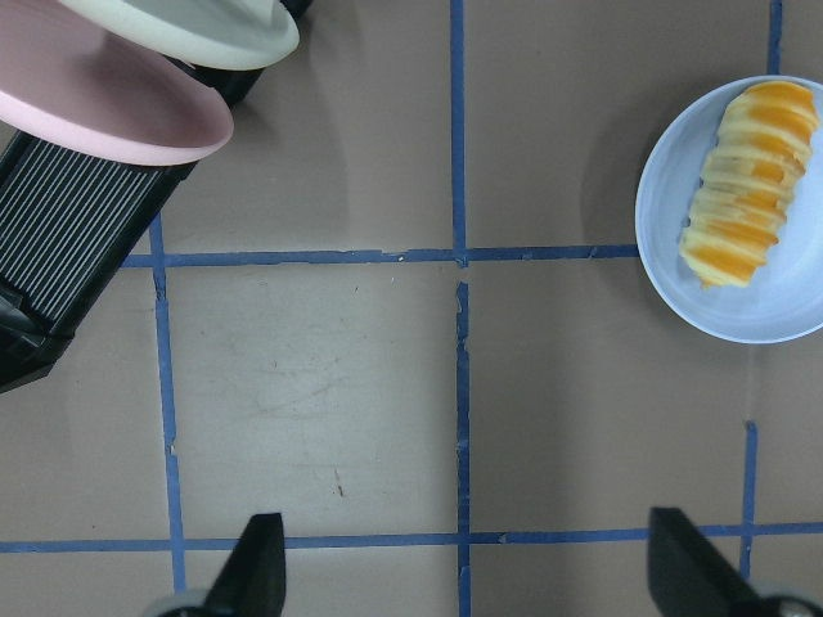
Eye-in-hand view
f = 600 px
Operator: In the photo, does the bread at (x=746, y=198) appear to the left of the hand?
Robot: No
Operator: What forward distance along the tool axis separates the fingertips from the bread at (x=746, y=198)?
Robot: 281 mm from the fingertips.
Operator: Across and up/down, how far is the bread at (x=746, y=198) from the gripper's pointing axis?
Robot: You'd move 222 mm to the right and 107 mm up.
